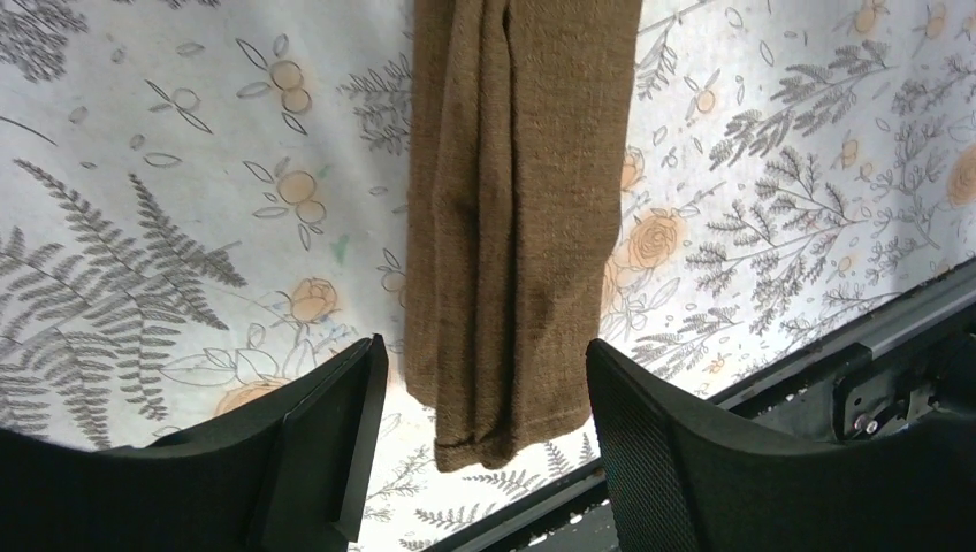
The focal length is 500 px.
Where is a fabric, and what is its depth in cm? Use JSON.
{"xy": [519, 91], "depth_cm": 15.3}
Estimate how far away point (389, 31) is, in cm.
16.5
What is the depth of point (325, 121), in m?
0.169
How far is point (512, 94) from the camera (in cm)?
15.4
